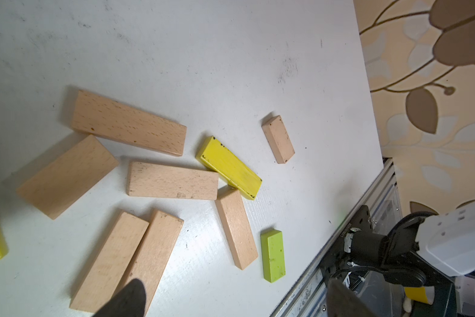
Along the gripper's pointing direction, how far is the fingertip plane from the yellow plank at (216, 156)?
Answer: roughly 5.7 inches
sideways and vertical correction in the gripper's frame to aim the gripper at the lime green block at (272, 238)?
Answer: right 1.9 inches, then down 4.2 inches
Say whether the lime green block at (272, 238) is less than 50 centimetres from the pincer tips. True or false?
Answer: true
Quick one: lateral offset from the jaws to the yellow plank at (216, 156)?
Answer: left 0.8 inches
